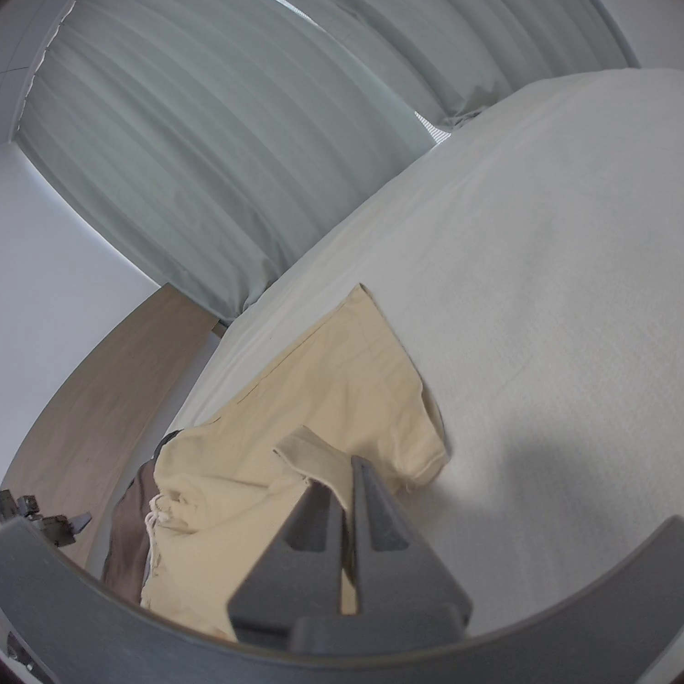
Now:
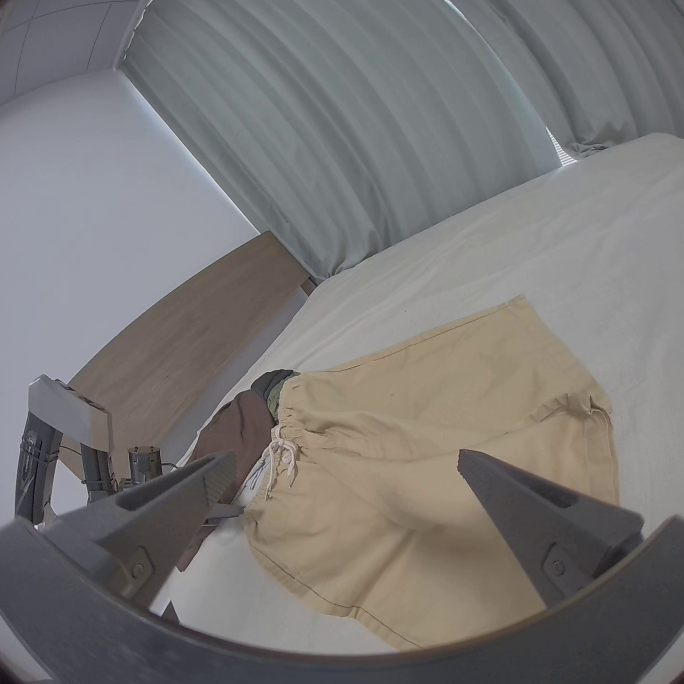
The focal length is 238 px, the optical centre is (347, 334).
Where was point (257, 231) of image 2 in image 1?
[157, 286]
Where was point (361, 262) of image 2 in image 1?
[263, 293]
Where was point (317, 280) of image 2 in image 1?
[227, 322]
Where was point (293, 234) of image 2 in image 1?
[192, 281]
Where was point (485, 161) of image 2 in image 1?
[358, 160]
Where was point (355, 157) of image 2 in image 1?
[231, 189]
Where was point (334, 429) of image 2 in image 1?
[174, 496]
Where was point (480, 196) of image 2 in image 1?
[362, 197]
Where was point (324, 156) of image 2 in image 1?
[202, 195]
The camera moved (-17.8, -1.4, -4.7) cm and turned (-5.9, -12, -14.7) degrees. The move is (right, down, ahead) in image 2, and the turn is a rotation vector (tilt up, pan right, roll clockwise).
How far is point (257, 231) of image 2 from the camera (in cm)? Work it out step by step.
In image 1: (157, 286)
Lens distortion: too large to triangulate
Estimated depth: about 138.2 cm
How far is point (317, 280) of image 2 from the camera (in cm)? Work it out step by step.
In image 1: (227, 322)
Lens distortion: too large to triangulate
Estimated depth: about 146.4 cm
